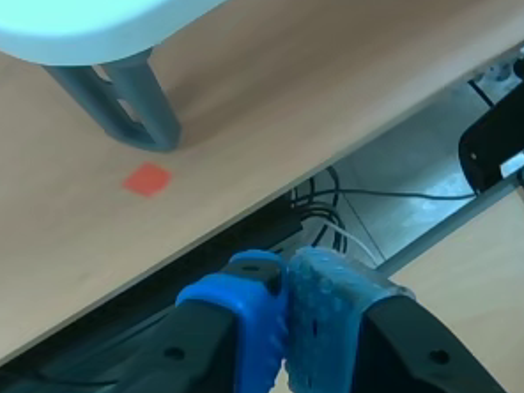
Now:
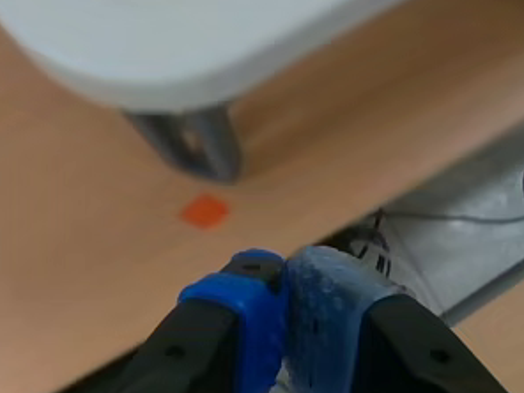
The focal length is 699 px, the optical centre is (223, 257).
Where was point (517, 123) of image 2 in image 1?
[440, 89]
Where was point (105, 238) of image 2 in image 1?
[51, 208]
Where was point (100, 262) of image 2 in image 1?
[47, 232]
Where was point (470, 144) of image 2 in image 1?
[396, 110]
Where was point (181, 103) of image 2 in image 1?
[100, 57]
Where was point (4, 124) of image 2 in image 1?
out of view
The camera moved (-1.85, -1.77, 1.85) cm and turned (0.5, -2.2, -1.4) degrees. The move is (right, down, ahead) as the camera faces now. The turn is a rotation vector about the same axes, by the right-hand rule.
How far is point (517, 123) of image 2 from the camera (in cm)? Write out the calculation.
In image 1: (440, 89)
Lens distortion: small
With the camera's turn undone = (440, 89) rotated by (-0.5, 2.2, 1.4) degrees = (473, 99)
Parallax in x = 473 - 517 = -44 px
Pixels from centre = 473 - 223 = 250 px
Depth = (focal length * move right - pixels from centre * move ahead) / parallax = (699 * (-1.85) - 250 * 1.85) / (-44) = (-1293.15 - 462.5) / (-44) = -1755.65 / (-44) = 39.9 cm
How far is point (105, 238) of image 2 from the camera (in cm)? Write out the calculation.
In image 1: (51, 208)
Lens distortion: small
With the camera's turn undone = (51, 208) rotated by (-0.5, 2.2, 1.4) degrees = (80, 211)
Parallax in y = 211 - 238 = -27 px
Pixels from centre = 211 - 257 = -46 px
Depth = (focal length * move down - pixels from centre * move ahead) / parallax = (699 * (-1.77) - (-46) * 1.85) / (-27) = (-1237.23 - (-85.1)) / (-27) = -1152.13 / (-27) = 42.7 cm
